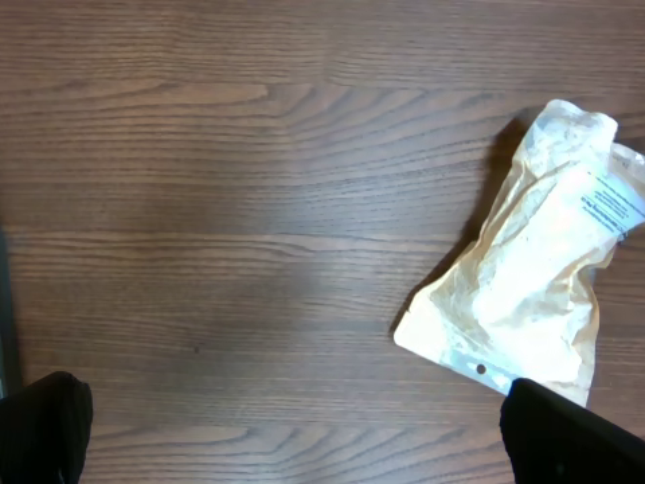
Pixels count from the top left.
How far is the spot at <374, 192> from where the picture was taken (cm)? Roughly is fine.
37 cm

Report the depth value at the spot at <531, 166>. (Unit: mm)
328 mm

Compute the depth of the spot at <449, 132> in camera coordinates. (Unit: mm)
371 mm

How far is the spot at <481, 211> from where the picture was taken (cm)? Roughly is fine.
38 cm

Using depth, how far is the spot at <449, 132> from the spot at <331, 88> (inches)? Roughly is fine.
4 in

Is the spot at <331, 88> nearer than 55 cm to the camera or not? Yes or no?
Yes

